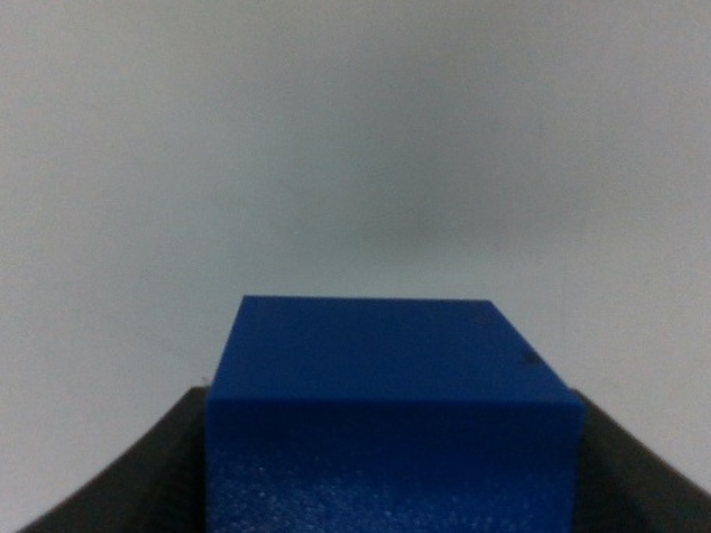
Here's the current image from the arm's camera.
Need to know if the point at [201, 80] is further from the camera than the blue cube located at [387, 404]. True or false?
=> true
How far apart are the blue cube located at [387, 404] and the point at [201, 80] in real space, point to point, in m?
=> 0.115 m
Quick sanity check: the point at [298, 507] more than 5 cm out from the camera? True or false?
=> true
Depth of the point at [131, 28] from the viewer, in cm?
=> 18.2 cm
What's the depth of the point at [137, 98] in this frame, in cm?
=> 18.5 cm
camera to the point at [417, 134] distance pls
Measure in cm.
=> 19.9 cm
